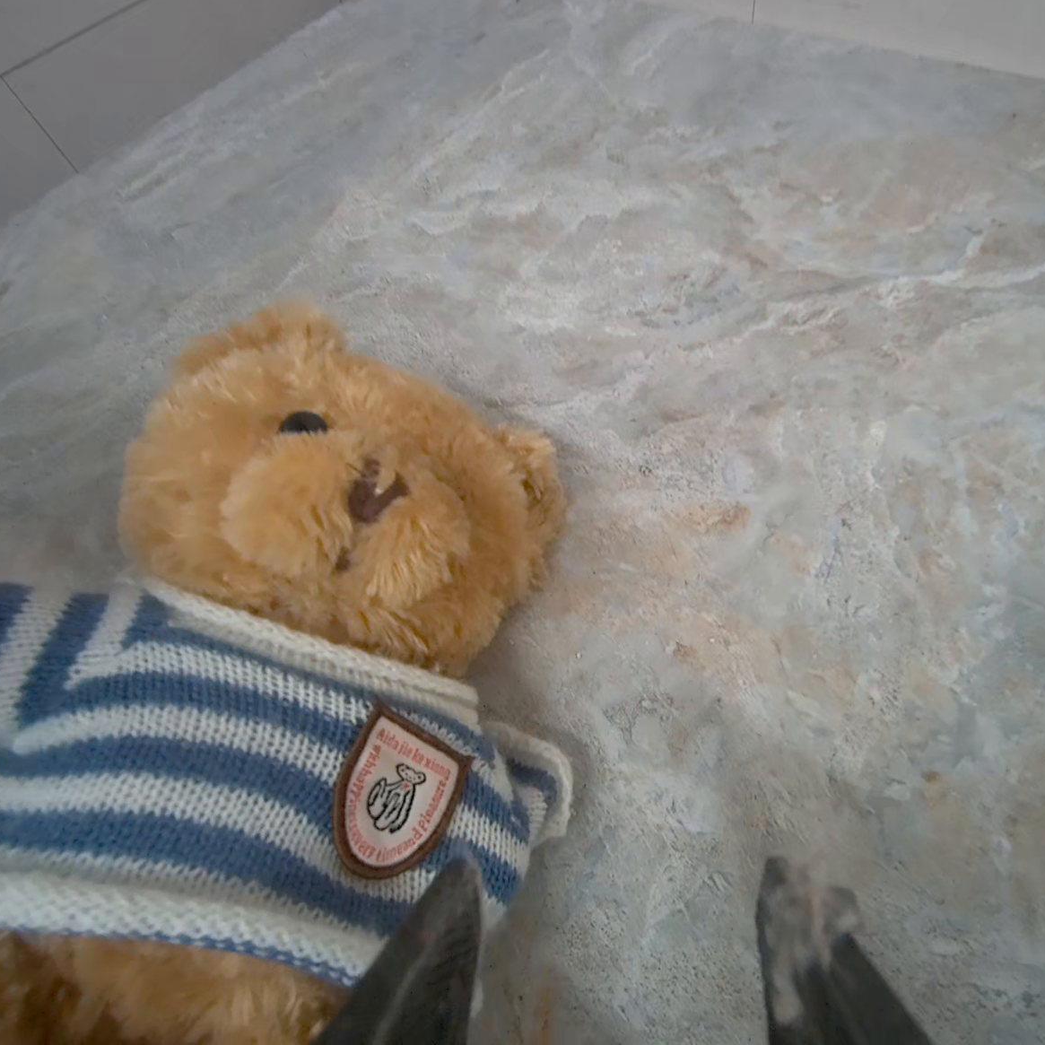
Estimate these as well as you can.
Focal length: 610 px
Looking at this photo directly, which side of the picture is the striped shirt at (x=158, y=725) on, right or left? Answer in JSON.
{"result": "left"}
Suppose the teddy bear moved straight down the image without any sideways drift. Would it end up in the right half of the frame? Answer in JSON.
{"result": "no"}
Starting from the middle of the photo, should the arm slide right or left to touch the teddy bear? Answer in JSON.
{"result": "left"}
